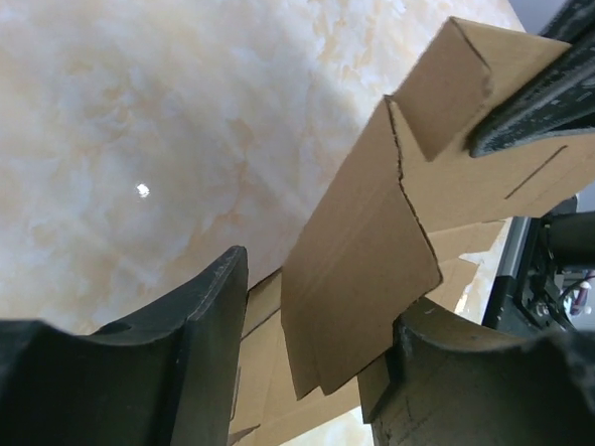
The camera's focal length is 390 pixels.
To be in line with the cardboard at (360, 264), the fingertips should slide 0.7 inches right.
